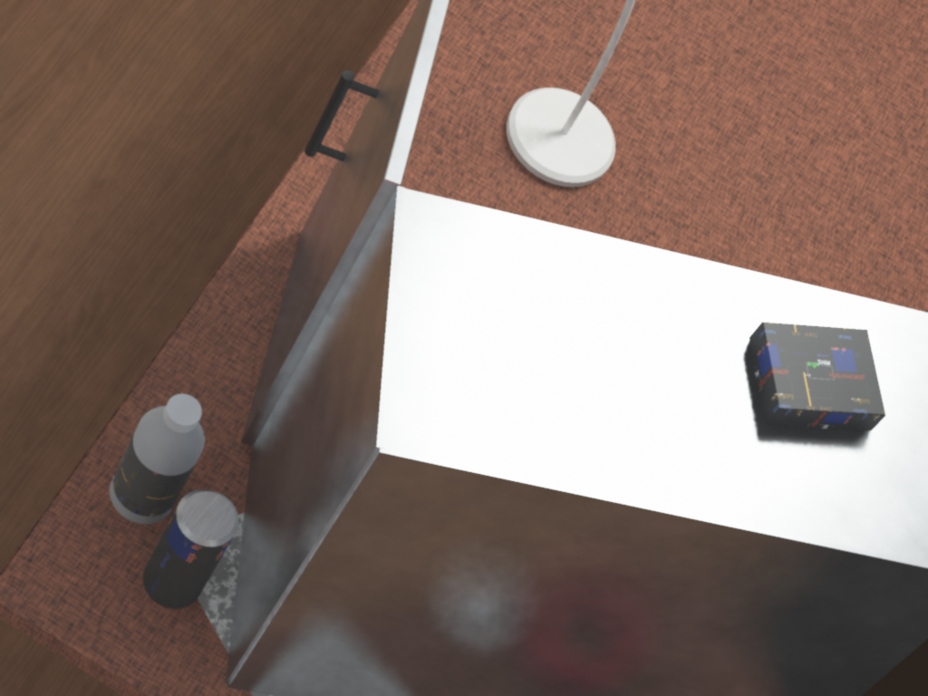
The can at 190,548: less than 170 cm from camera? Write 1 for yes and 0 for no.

0

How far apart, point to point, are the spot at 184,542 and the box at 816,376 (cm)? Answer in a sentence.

I'd say 54 cm.

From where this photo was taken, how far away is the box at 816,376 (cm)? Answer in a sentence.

I'd estimate 204 cm.

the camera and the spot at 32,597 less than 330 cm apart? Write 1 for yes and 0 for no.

1

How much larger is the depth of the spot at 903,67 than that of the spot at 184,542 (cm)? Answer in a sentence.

It's 71 cm farther away.

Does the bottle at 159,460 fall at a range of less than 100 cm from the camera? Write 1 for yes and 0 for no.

0

